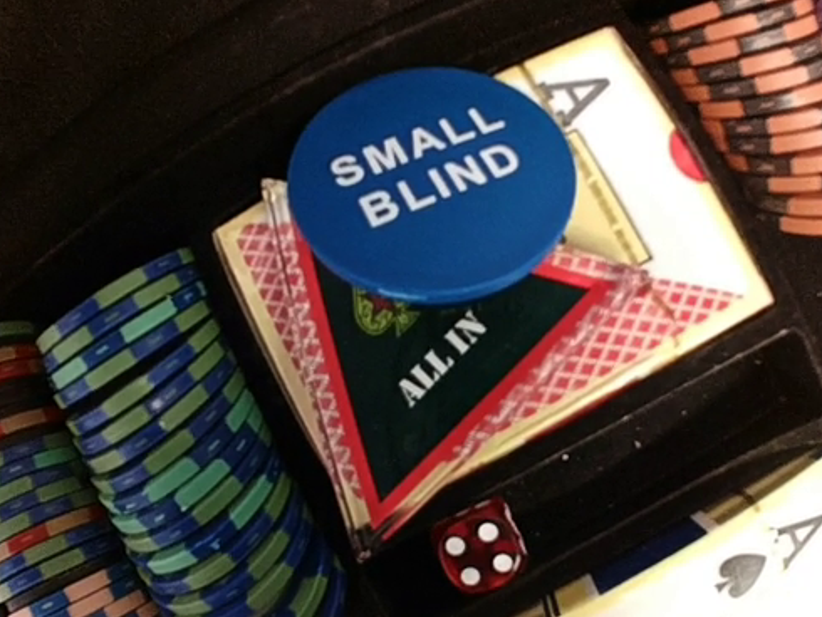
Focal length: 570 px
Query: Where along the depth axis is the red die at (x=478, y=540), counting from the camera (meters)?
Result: The red die at (x=478, y=540) sits 0.106 m from the camera.
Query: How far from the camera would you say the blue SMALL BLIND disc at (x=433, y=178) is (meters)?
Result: Looking through the camera, the blue SMALL BLIND disc at (x=433, y=178) is about 0.090 m away.
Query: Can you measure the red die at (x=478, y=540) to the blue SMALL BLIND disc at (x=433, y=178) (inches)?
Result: distance from the red die at (x=478, y=540) to the blue SMALL BLIND disc at (x=433, y=178) is roughly 2.6 in
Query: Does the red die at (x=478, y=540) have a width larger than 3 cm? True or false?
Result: false
